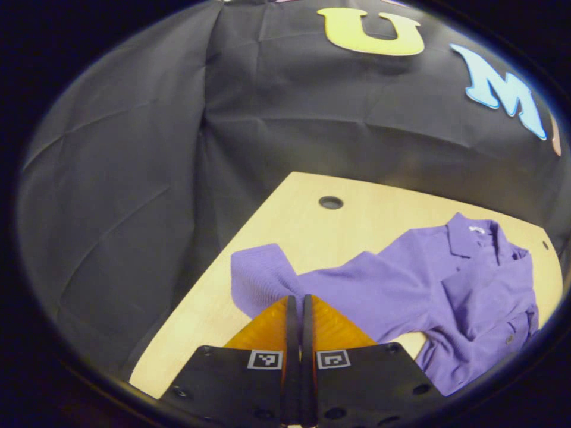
I wonder if the surface at (258, 213) is further away from the camera than the surface at (254, 239). -> yes
How far back from the lens is the surface at (264, 154)? In inches, please. A rough figure will do. -> 25
If I'm looking through this camera, how far away is the surface at (321, 264)? In inches, please. A rough figure will do. -> 11
If you measured from the camera, would the surface at (204, 226) or the surface at (441, 231) be closer? -> surface at (441, 231)
Camera distance of the surface at (308, 282)? In inches, please. A rough figure will do. -> 10
How far are the surface at (264, 154) and the surface at (258, 213) from each other? In inches, please. A rough figure will do. -> 13
